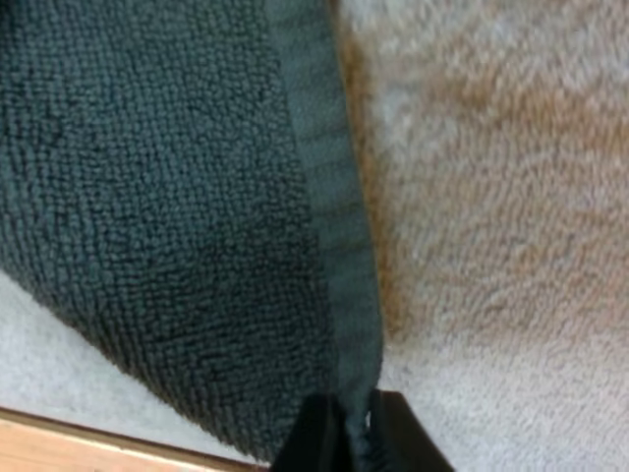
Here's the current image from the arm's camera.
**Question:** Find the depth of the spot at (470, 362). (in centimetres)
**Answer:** 17.4 cm

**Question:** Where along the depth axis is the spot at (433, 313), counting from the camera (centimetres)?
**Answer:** 16.6 cm

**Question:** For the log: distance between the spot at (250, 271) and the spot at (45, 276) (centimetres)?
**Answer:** 4.8 cm

